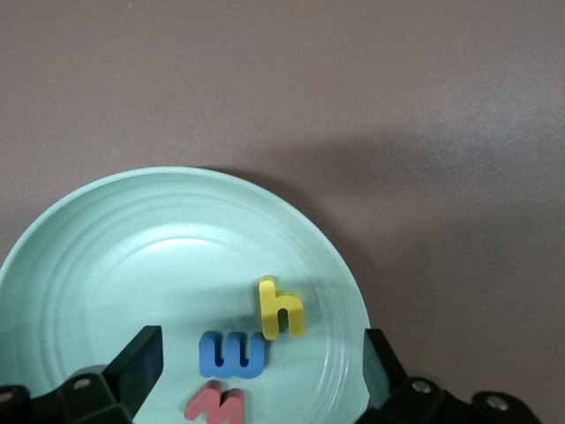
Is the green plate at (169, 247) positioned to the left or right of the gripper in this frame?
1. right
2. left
2.

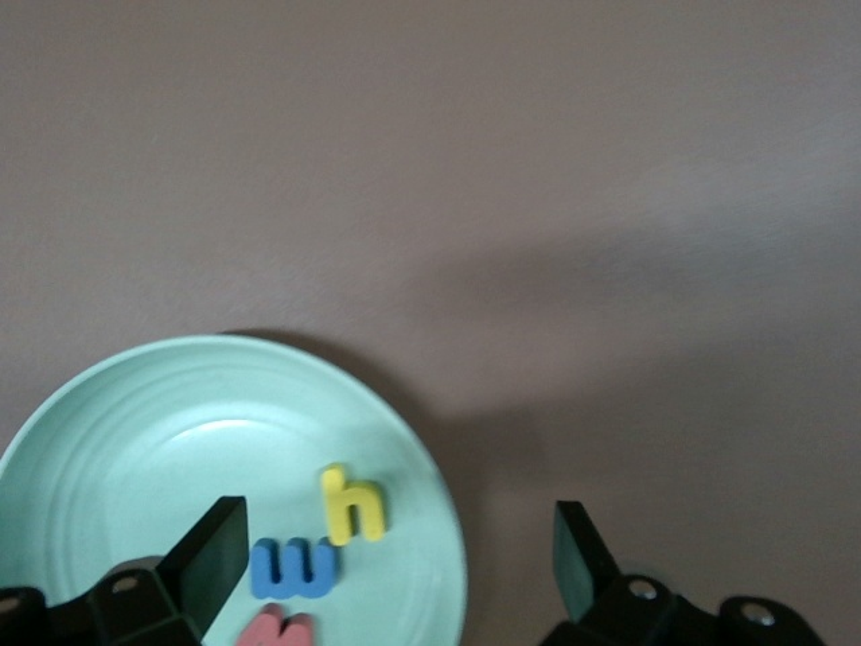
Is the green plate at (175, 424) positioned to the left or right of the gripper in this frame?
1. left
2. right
1.

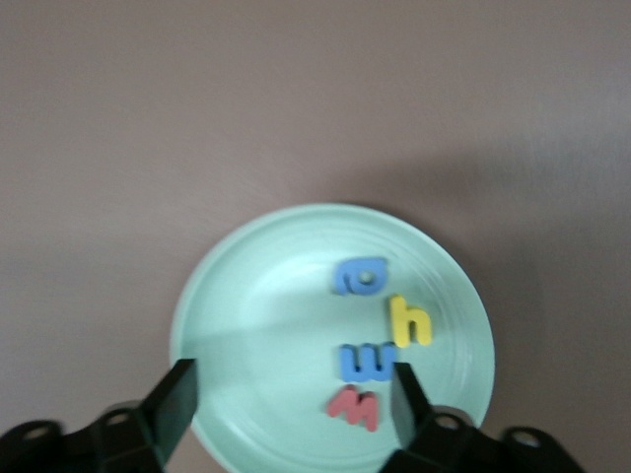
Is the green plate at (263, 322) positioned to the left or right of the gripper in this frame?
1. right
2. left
2.

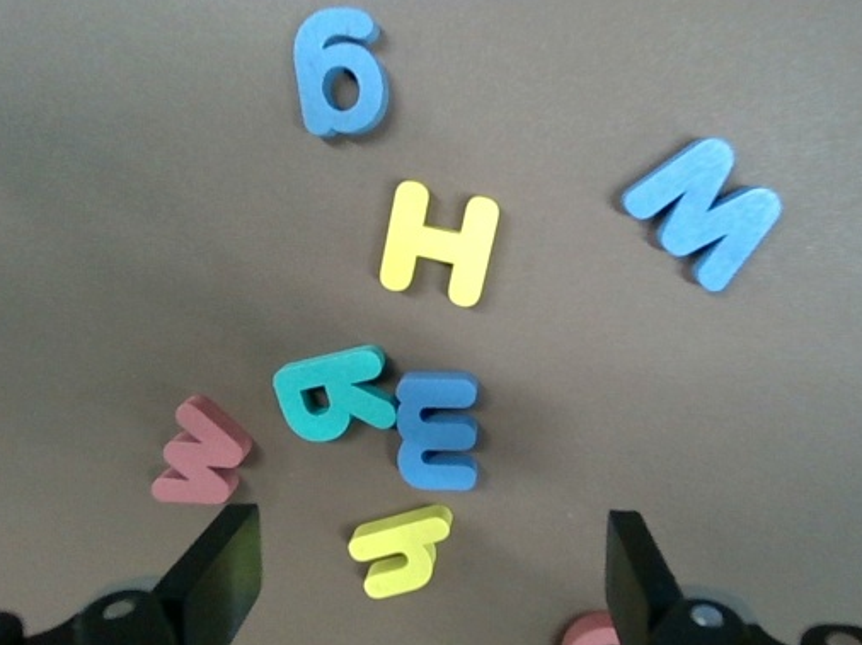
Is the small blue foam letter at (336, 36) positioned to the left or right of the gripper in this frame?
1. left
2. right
1.

